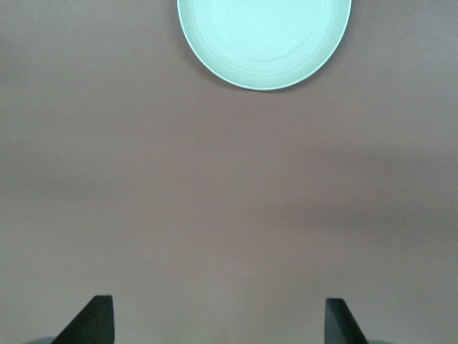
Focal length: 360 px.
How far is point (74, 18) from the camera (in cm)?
49.4
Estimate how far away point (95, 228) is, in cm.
58.4
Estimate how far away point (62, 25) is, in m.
0.50
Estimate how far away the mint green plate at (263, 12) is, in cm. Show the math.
Real size: about 22.1 cm
Edges: (181, 20), (347, 20)
Size in the image = 347 - 181 = 166 px
Depth = focal length * real size / size in the image = 360 * 22.1 / 166 = 47.9 cm
